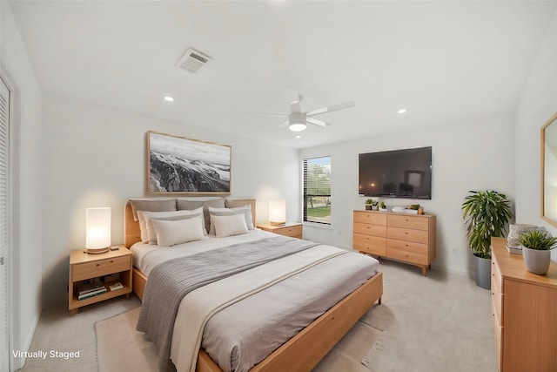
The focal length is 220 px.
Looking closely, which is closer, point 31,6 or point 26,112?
point 31,6

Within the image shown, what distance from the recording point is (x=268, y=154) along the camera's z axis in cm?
505

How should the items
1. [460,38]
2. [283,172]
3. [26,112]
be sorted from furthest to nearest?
[283,172]
[26,112]
[460,38]

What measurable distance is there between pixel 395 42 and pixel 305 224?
182 inches

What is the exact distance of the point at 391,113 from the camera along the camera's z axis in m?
3.13

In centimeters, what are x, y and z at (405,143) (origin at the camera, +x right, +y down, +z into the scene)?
(232, -78, 410)

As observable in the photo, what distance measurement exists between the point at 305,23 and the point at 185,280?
2083 mm

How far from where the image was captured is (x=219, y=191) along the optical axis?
161 inches

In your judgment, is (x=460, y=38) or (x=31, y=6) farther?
(x=460, y=38)

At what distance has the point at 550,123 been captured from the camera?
1542 millimetres

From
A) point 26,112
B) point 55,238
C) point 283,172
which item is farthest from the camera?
point 283,172

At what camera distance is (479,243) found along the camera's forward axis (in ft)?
9.98

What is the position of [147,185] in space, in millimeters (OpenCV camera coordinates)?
(-1919, -13, 3281)

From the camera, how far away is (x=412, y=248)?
3590 millimetres

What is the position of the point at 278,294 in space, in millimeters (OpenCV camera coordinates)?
(-3, 812, 1686)

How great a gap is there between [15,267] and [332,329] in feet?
8.01

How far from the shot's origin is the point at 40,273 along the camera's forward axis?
2.41 meters

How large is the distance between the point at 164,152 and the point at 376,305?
3.55 metres

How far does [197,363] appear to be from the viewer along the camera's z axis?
1.37 m

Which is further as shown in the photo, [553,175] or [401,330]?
[401,330]

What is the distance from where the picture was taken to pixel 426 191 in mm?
3818

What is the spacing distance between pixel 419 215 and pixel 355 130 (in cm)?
176

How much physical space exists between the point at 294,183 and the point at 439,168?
302 cm
